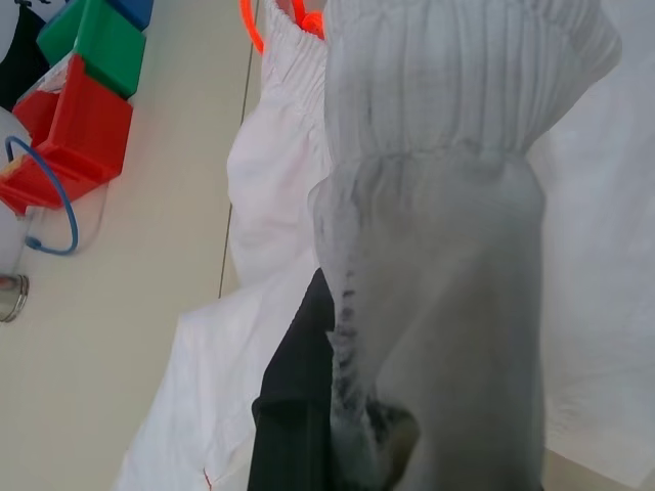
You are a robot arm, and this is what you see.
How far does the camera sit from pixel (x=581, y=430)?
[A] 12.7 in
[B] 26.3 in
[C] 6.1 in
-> [C]
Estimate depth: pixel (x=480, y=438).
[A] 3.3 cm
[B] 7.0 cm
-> [B]
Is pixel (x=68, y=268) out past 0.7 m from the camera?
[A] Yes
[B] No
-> [B]
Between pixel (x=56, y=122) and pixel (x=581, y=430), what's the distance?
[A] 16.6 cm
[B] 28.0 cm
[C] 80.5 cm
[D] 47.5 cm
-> [D]
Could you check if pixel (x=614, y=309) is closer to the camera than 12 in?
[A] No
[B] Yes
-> [B]
